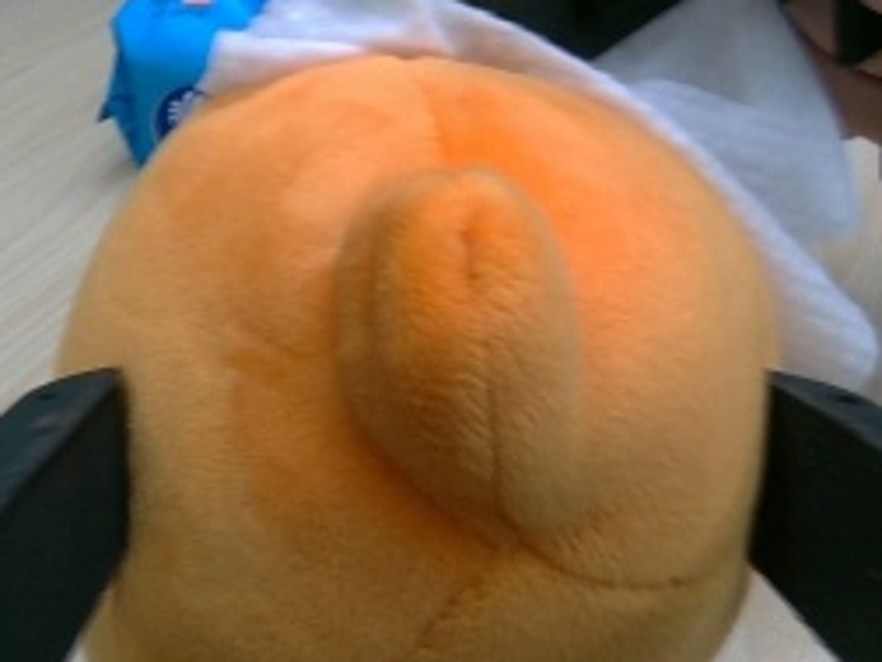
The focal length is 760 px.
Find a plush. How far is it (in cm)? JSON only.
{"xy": [421, 302], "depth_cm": 6.9}
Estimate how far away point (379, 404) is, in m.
0.07
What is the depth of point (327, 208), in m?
0.09
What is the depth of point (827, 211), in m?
0.14
